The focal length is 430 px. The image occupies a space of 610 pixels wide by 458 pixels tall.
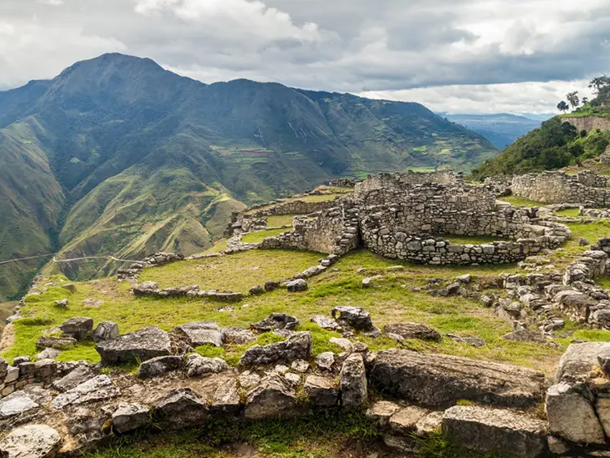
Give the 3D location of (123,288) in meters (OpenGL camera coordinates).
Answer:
(-9.72, -3.19, -23.48)

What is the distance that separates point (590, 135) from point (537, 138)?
24.7 feet

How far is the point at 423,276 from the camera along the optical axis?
16881mm

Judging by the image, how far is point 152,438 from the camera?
705cm

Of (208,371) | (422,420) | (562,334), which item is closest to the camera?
(422,420)

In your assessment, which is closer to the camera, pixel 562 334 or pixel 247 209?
pixel 562 334

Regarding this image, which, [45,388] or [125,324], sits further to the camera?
[125,324]

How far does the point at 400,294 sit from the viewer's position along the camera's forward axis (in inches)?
617

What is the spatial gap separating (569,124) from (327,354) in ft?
273

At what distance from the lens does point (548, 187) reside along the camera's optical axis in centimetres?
3320

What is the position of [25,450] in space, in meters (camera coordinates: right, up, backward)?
(-4.12, -3.27, -6.47)

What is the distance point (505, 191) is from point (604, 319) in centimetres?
3048

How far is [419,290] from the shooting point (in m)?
15.7

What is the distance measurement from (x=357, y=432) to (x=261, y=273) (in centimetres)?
1584

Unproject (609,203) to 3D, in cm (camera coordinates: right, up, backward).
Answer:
(2164, 182, -2989)

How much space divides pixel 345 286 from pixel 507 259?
273 inches

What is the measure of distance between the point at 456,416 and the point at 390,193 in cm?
2347

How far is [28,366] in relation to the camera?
10.8 metres

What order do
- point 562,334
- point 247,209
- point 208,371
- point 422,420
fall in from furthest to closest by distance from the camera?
point 247,209 > point 562,334 > point 208,371 > point 422,420

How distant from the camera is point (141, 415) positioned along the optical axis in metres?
7.15

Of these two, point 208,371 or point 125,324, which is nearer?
point 208,371

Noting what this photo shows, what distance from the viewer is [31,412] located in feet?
24.7

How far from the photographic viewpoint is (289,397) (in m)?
7.21
